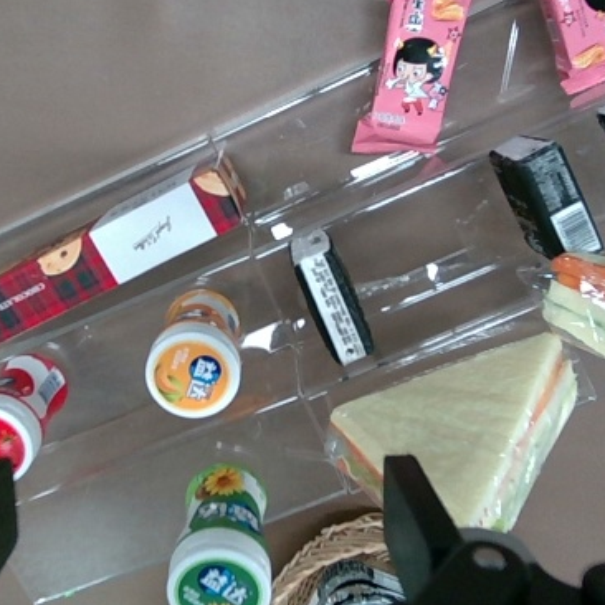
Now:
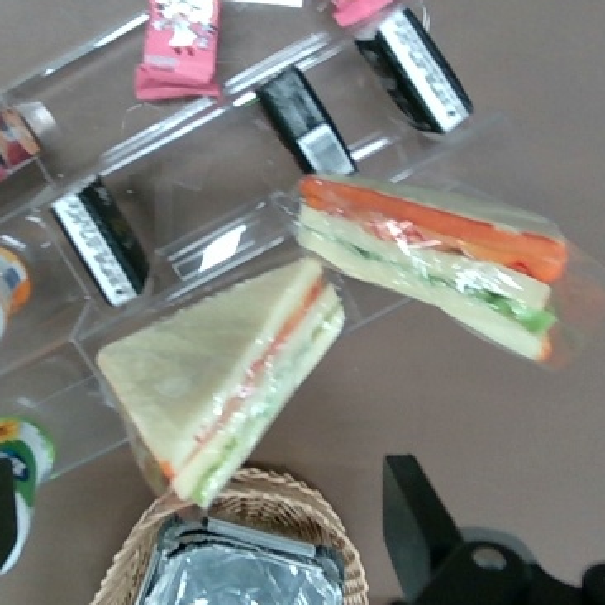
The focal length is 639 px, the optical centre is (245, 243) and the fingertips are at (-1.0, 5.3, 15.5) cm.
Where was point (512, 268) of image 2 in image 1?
out of view
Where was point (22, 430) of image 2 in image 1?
[244, 480]
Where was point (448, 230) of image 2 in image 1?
out of view
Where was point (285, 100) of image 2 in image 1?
[543, 175]
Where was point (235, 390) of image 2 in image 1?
[507, 468]
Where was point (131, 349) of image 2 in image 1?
[374, 413]
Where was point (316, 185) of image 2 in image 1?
[574, 265]
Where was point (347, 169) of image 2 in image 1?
[595, 246]
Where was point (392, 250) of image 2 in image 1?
out of view
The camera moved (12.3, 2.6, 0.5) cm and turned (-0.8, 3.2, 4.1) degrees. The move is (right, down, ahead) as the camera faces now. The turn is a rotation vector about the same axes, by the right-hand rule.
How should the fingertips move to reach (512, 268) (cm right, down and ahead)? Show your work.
Match in image 1: out of view, so can't triangulate
Depth by eye ≈ 29.0 cm
Right of the camera = (x − centre x) × depth ÷ focal length = (512 − 245) × 29.0 ÷ 639 = 12.1 cm
Down from the camera = (y − centre y) × depth ÷ focal length = (268 − 243) × 29.0 ÷ 639 = 1.1 cm
From the fingertips = (right, down, depth) − fingertips = (12.1, 1.1, 29.0) − (-1.0, 5.3, 15.5) = (13.1, -4.2, 13.5) cm
Would the fingertips close on that exact spot? no
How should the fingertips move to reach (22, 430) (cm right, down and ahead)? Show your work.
Match in image 1: (244, 480)
Lens distortion: small
Corrected for the turn = (244, 480) rotated by (0.8, -3.2, -4.1) degrees = (225, 471)
Shift in x = 225 − 22 = 203 px
Pixels from centre = 225 − 245 = -20 px
Depth = (focal length × move right − pixels from centre × move ahead) ÷ shift = (639 × 12.3 − (-20) × 0.5) ÷ 203 = (7859.7 − (-10)) ÷ 203 = 7869.7 ÷ 203 = 38.8 cm
Right of the camera = (x − centre x) × depth ÷ focal length = (22 − 245) × 38.8 ÷ 639 = -13.5 cm
Down from the camera = (y − centre y) × depth ÷ focal length = (430 − 243) × 38.8 ÷ 639 = 11.4 cm
From the fingertips = (right, down, depth) − fingertips = (-13.5, 11.4, 38.8) − (-1.0, 5.3, 15.5) = (-12.5, 6.1, 23.3) cm
Would the fingertips close on that exact spot? no
